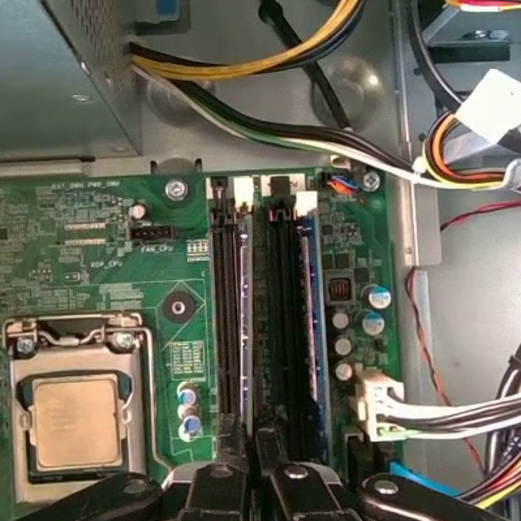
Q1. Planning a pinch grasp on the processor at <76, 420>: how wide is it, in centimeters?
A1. 3.2 centimeters

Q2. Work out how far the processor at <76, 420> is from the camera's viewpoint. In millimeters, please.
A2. 181 millimeters

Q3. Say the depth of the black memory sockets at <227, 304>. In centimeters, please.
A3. 18.5 centimeters

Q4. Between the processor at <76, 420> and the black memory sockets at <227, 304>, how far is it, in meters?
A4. 0.067 meters

